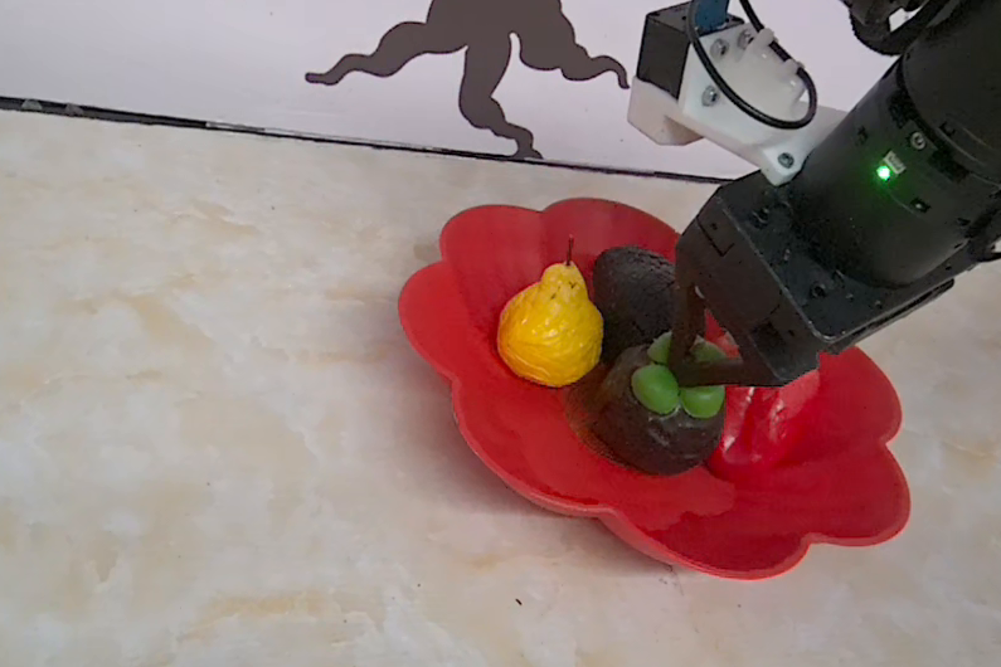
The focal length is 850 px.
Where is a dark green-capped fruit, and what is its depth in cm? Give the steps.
Pixel: (656, 423)
Edge pixels: (599, 387), (714, 449)
Size in the image = √((714 − 599)² + (449 − 387)²) = 131 px
True size ≈ 5.9 cm
Depth = focal length × true size ÷ size in the image = 850 × 5.9 ÷ 131 = 38.3 cm
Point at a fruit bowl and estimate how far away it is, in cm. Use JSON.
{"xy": [798, 480], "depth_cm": 41.4}
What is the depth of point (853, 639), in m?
0.38
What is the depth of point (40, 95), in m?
0.59
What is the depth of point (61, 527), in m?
0.34
